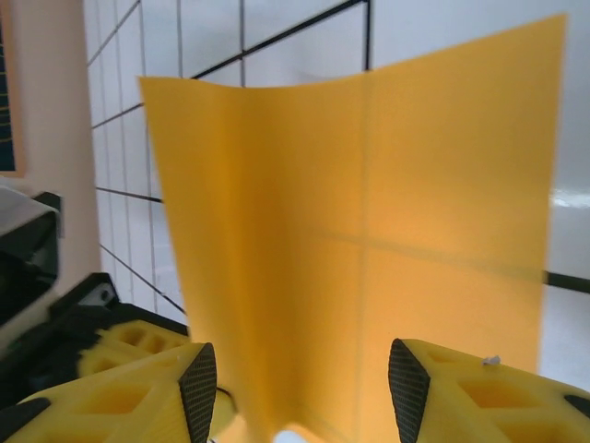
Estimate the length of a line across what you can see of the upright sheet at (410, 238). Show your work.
True span ~ 12.2 cm
Endpoints: (179, 273), (548, 218)
Apparent span = sqrt((548 - 179)**2 + (273 - 218)**2) = 373 px
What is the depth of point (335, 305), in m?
0.176
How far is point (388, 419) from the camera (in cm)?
15.5
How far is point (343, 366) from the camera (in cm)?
17.5
